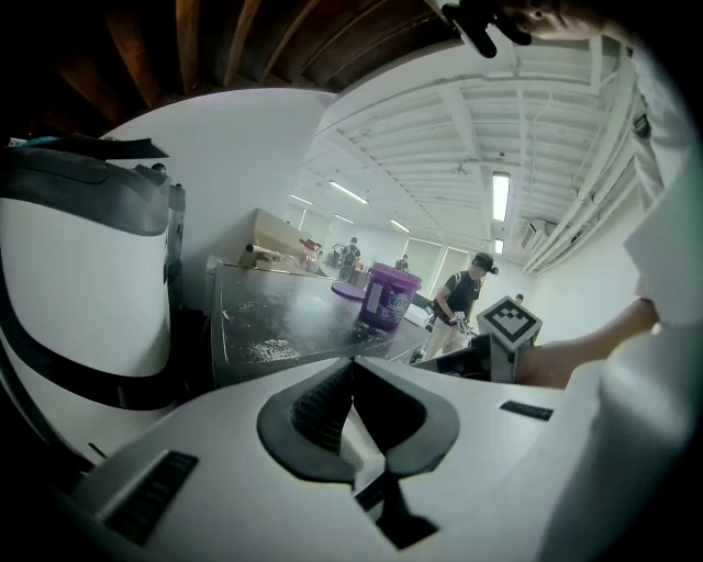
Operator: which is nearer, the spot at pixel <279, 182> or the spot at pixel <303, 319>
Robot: the spot at pixel <303, 319>
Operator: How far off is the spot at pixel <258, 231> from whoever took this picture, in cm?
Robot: 118.9 cm
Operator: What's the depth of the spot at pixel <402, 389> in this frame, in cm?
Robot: 6.6 cm
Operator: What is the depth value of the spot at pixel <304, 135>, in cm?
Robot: 123.1 cm
